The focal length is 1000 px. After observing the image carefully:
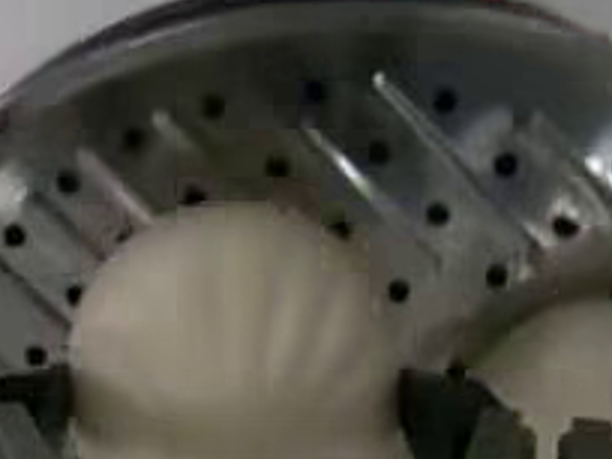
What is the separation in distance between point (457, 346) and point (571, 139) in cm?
6.7

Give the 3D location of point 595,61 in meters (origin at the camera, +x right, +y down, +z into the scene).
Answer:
(0.058, -0.034, 0.208)

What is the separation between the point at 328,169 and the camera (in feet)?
0.92

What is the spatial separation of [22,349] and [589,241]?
0.17 metres

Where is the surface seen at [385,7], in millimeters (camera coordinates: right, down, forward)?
(15, -45, 200)

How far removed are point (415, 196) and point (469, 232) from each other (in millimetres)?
19

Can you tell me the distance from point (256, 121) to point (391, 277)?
0.06 meters

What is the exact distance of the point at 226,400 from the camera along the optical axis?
0.22 m

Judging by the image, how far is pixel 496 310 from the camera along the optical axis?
29.3 centimetres

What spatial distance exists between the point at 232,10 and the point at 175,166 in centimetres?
8.5

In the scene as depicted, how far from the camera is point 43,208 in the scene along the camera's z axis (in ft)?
0.92

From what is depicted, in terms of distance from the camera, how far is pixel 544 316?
0.932ft

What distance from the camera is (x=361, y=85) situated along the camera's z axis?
0.27 metres

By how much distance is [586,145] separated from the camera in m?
0.28

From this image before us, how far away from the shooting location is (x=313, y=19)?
201 millimetres

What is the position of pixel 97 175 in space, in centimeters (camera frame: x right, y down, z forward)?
(-6.0, -1.5, 27.8)

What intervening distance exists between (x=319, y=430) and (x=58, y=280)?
10.3 centimetres

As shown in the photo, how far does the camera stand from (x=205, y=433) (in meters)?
0.22
